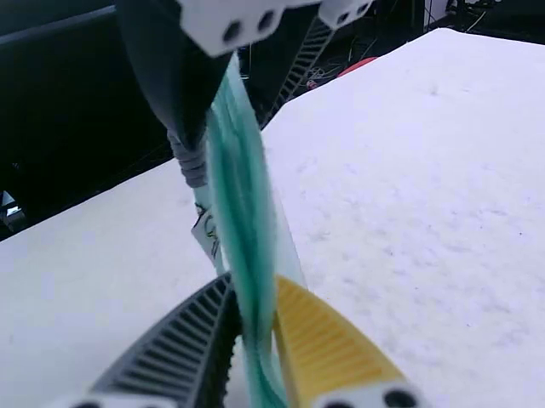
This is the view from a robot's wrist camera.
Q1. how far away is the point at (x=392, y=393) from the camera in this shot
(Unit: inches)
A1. 3.1 in

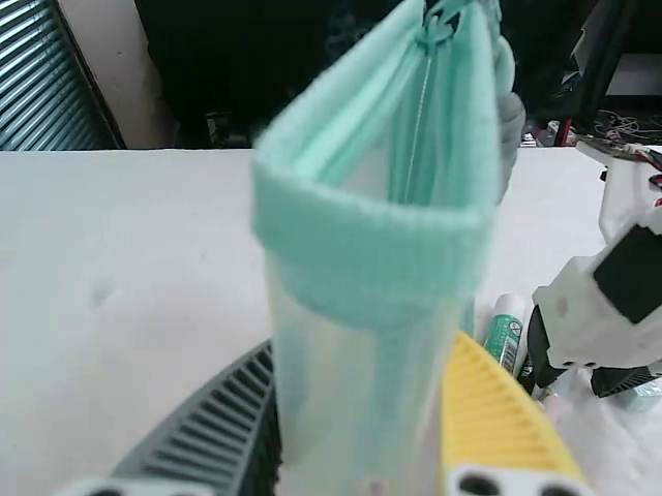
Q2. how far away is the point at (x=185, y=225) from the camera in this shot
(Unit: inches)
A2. 15.1 in

